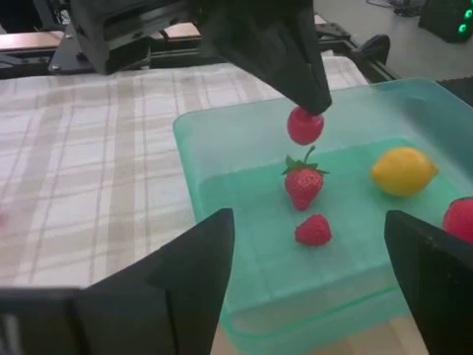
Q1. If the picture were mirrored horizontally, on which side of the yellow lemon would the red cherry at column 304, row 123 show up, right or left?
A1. right

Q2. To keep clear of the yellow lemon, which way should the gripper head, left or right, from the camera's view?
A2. left

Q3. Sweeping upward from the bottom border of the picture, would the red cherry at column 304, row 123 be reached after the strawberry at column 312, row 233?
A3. yes

